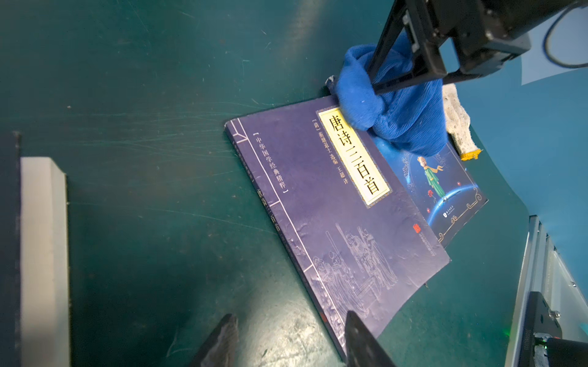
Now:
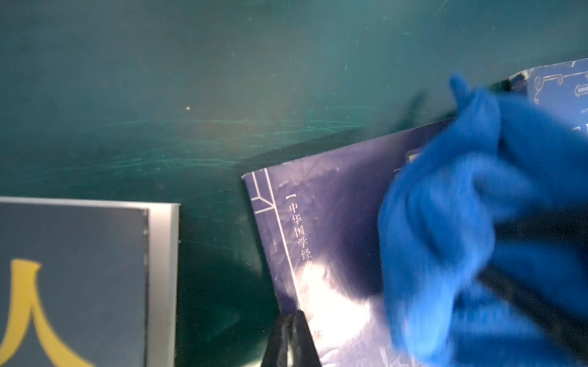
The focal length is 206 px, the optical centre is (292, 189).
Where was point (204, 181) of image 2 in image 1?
[93, 153]
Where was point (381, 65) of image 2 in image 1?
[233, 73]
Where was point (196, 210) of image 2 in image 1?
[87, 175]
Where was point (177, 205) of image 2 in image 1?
[68, 171]
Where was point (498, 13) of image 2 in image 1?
[309, 45]
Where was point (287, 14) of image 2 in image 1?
[153, 46]
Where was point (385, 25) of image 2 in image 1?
[231, 51]
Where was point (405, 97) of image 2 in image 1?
[257, 91]
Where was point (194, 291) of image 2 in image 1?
[91, 241]
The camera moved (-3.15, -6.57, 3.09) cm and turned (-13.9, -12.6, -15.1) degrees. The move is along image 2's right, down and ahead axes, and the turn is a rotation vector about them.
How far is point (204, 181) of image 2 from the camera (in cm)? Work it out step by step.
Same point in image 1: (93, 153)
Lens distortion: small
Corrected for the turn = (93, 153) rotated by (13.9, 12.6, 15.1) degrees = (172, 66)
Disparity in y = 66 - 181 = -115 px
Pixels from centre = 66 - 189 = -123 px
Depth = (focal length * move down - pixels from centre * move ahead) / disparity = (206 * (-6.57) - (-123) * 3.09) / (-115) = (-1353.42 - (-380.07)) / (-115) = -973.35 / (-115) = 8.5 cm
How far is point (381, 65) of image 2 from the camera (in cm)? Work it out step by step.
Same point in image 1: (233, 73)
Lens distortion: small, but non-square pixels can throw off triangulation
Depth: about 10.9 cm
